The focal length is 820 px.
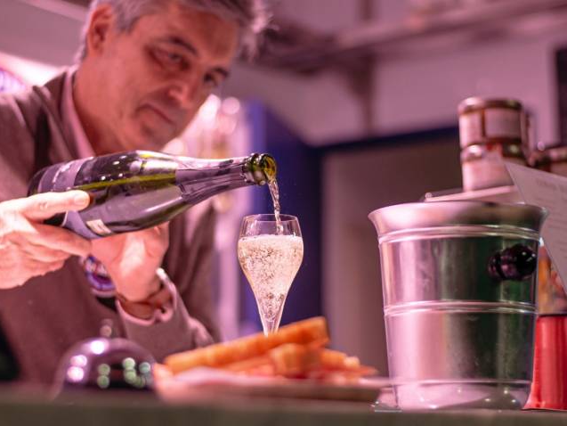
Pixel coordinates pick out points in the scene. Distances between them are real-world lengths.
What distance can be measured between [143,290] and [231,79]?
154 inches

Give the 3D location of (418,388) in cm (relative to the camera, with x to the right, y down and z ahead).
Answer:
(14, 19, 87)

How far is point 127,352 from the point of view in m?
0.54

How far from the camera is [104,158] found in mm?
1052

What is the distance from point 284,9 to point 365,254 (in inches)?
67.2

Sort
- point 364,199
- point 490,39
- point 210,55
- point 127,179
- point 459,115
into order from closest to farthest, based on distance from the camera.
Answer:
point 127,179 < point 459,115 < point 210,55 < point 490,39 < point 364,199

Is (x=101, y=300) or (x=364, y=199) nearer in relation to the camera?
(x=101, y=300)

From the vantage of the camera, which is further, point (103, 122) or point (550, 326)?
point (103, 122)

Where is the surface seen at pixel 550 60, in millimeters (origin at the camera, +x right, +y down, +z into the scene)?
(1442, -824, 4437)

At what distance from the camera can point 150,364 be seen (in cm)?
54

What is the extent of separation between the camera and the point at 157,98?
1.45m

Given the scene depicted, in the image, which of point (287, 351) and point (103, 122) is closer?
point (287, 351)

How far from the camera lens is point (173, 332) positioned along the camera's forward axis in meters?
1.27

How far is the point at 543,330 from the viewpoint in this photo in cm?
106

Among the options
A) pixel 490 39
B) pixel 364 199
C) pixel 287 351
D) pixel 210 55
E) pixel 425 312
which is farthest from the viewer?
pixel 364 199

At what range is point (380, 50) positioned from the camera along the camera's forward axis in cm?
495

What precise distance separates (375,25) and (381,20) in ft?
0.14

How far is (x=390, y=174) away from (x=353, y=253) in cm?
63

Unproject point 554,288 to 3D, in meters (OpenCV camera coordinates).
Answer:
(0.37, 0.10, 1.13)

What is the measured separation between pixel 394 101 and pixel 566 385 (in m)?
4.17

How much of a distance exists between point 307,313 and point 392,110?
1367mm

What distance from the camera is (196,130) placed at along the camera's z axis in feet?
14.2

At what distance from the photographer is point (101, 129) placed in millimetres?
1466
